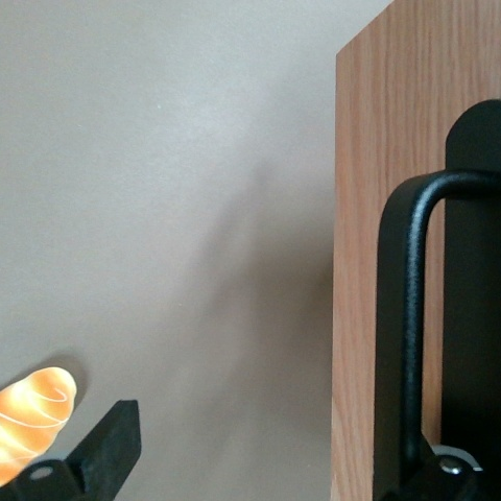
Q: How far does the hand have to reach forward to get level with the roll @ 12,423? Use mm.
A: 105
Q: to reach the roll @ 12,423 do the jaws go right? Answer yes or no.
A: no
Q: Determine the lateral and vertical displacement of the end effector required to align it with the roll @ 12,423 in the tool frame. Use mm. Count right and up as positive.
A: [-178, -82]
